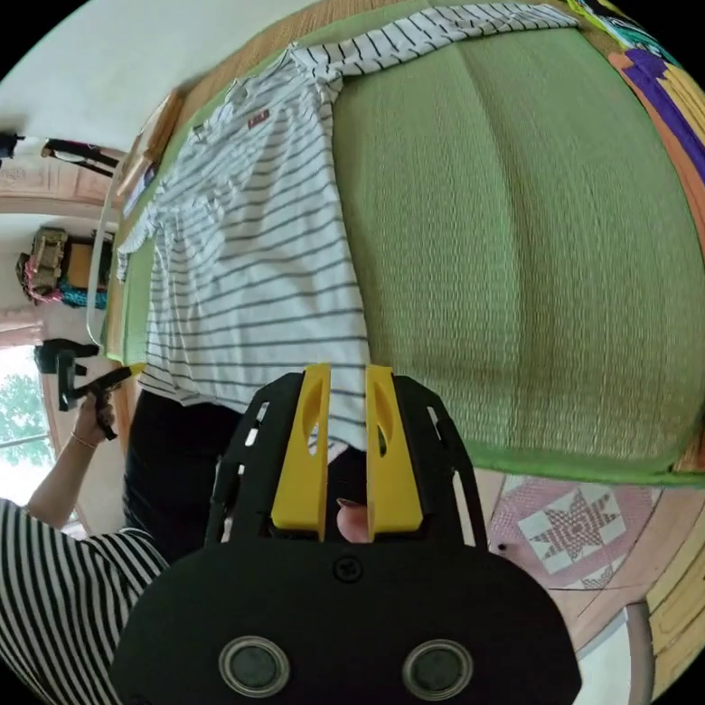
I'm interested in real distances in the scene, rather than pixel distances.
Operator: Distance, the point at x=158, y=334 to the point at x=222, y=182?
Robot: around 35.3 cm
Operator: Tell me which of the point at x=525, y=285 and the point at x=409, y=330 sits nearer to the lens.
Robot: the point at x=525, y=285
Operator: Distance of the point at x=158, y=334 from the lens?
Robot: around 47.9 cm
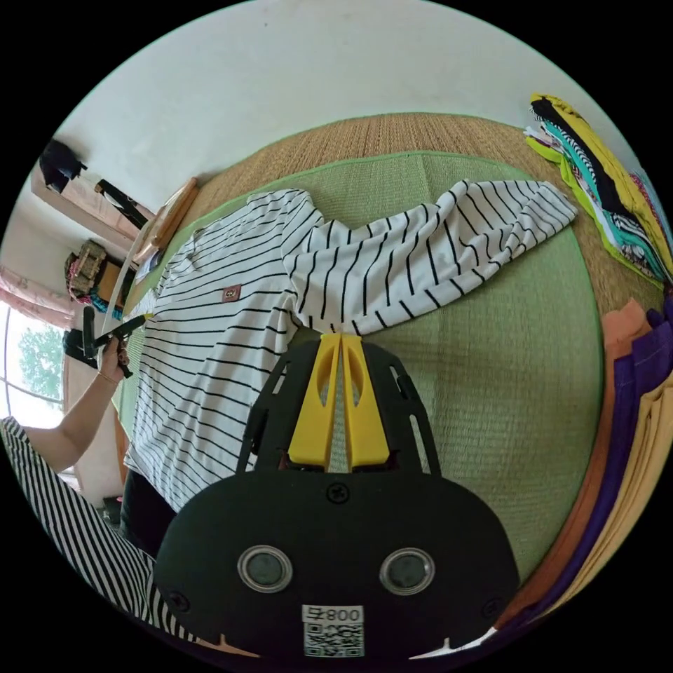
Operator: Distance, the point at x=288, y=299 to the point at x=420, y=190?
Robot: around 25.0 cm
Operator: Tell me which of the point at x=479, y=202 and the point at x=420, y=190 sits nearer to the lens.
Robot: the point at x=479, y=202
Operator: Distance of the point at x=288, y=299 from the lens?
Robot: around 23.9 cm
